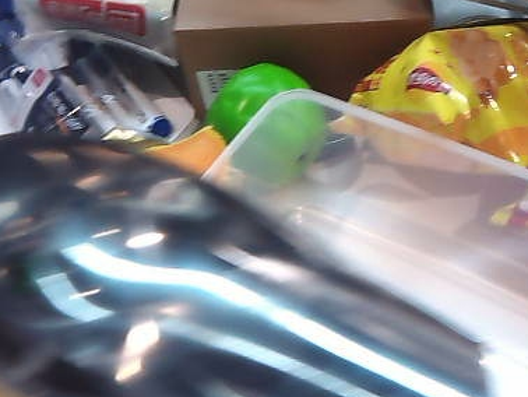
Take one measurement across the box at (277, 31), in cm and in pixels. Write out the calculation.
Actual size ~ 16.3 cm
Edge pixels: (175, 28), (418, 36)
Size in pixels = sqrt((418 - 175)**2 + (36 - 28)**2) = 243 px
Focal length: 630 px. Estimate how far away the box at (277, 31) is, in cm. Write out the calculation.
Distance = focal length * actual size / size in pixels = 630 * 16.3 / 243 = 42.3 cm
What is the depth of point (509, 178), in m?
0.373
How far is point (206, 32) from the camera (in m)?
0.429
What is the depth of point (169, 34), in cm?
45.4
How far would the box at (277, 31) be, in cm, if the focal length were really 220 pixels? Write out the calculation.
Distance = focal length * actual size / size in pixels = 220 * 16.3 / 243 = 14.8 cm
